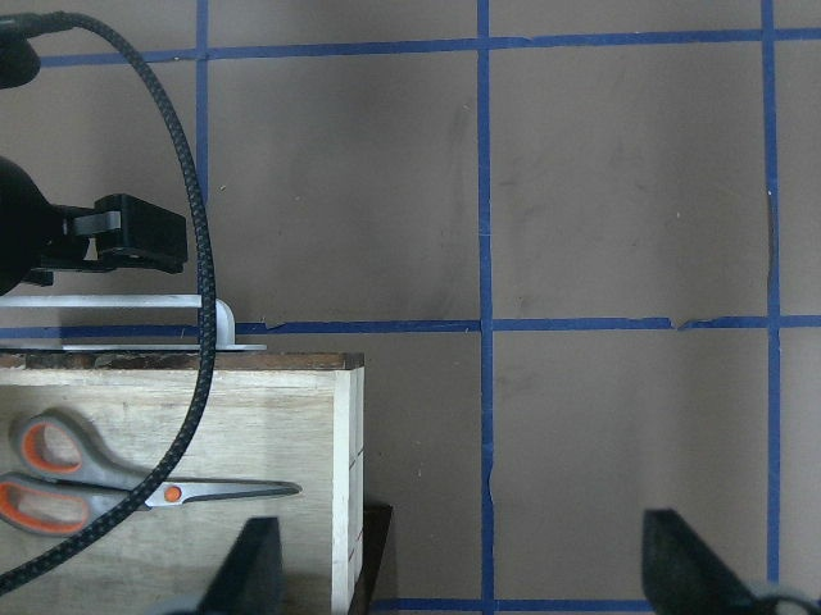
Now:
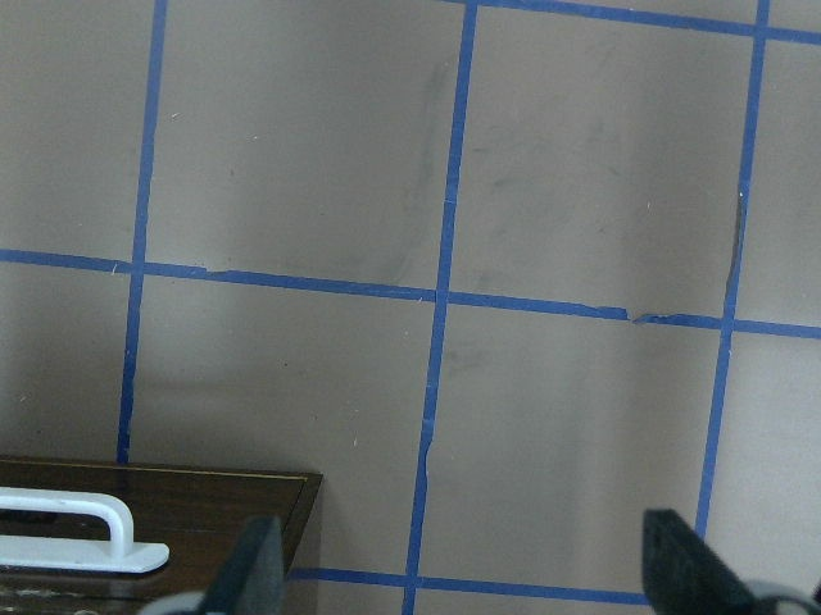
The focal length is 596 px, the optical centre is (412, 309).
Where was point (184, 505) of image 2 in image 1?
hidden
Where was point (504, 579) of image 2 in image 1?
[580, 596]
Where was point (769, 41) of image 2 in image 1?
[777, 43]
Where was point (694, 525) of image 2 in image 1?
[766, 528]
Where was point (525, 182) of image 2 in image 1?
[554, 208]
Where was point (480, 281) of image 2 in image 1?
[522, 306]
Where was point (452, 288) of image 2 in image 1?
[495, 316]
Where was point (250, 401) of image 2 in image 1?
hidden
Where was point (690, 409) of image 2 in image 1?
[747, 410]
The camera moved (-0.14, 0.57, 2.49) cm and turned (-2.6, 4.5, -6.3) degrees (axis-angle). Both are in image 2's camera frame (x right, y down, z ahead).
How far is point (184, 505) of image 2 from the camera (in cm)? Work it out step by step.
Match in image 1: hidden, so can't triangulate
Depth by eye: about 41.9 cm
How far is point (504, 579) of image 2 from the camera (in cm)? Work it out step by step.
Match in image 1: (580, 596)
Lens distortion: small
Without the rotation = (580, 596) rotated by (2.6, -4.5, 6.3) degrees = (498, 572)
Disparity in y = 572 - 579 = -7 px, too small to triangulate
Depth by eye: about 49.8 cm
